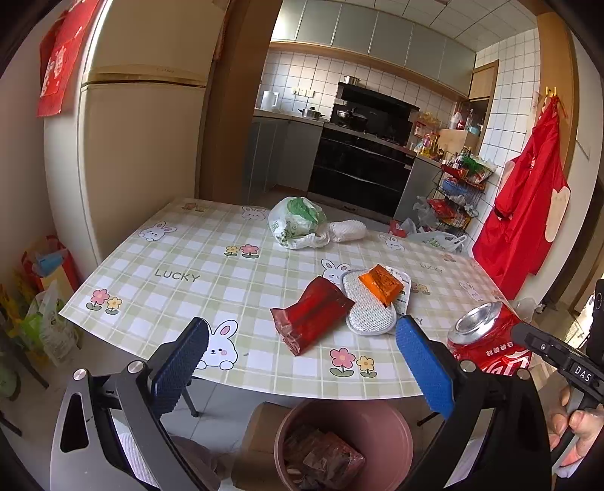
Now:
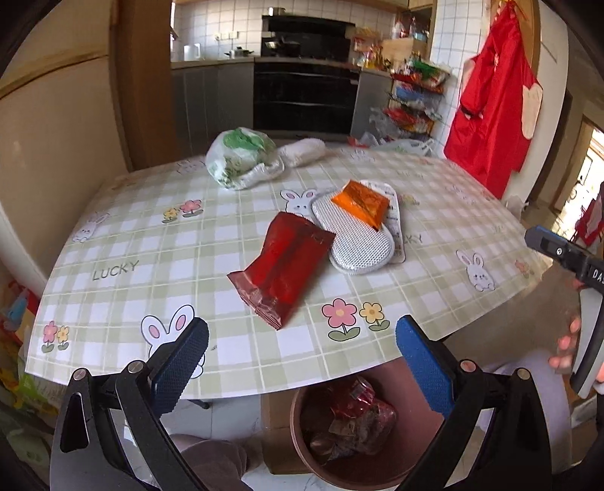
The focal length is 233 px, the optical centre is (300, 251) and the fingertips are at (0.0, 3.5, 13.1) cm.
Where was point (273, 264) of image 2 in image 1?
[305, 311]
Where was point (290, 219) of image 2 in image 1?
[324, 283]
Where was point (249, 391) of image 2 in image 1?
[262, 389]
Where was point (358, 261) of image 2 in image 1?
[366, 326]
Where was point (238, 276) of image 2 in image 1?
[278, 312]
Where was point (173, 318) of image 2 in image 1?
[219, 326]
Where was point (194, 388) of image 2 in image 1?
[222, 377]
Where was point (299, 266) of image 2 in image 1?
[322, 318]
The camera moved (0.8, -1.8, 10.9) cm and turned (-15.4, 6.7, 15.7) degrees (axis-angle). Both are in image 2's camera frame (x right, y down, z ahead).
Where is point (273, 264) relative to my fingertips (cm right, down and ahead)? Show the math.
Same point in image 1: (305, 311)
Lens distortion: too large to triangulate
Estimated depth ≈ 26.4 cm
Right of the camera = (x - centre x) · depth / focal length = (273 - 300) · 26.4 / 233 = -3.1 cm
Down from the camera = (y - centre y) · depth / focal length = (264 - 251) · 26.4 / 233 = 1.5 cm
From the fingertips = (right, down, depth) - fingertips = (-3.1, 1.5, 26.4) - (0.0, 3.5, 13.1) = (-3.1, -2.0, 13.3) cm
Would closing now pinch that exact spot? no
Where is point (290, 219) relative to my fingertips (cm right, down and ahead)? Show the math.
Same point in image 1: (324, 283)
Lens distortion: small
Corrected for the turn = (324, 283) rotated by (15.4, -6.7, -15.7) degrees = (296, 217)
Disparity in x = 296 - 290 = 6 px, too small to triangulate
Estimated depth ≈ 31.5 cm
Right of the camera = (x - centre x) · depth / focal length = (290 - 300) · 31.5 / 233 = -1.4 cm
Down from the camera = (y - centre y) · depth / focal length = (219 - 251) · 31.5 / 233 = -4.3 cm
From the fingertips = (right, down, depth) - fingertips = (-1.4, -4.3, 31.5) - (0.0, 3.5, 13.1) = (-1.4, -7.8, 18.4) cm
Would closing now pinch that exact spot? no
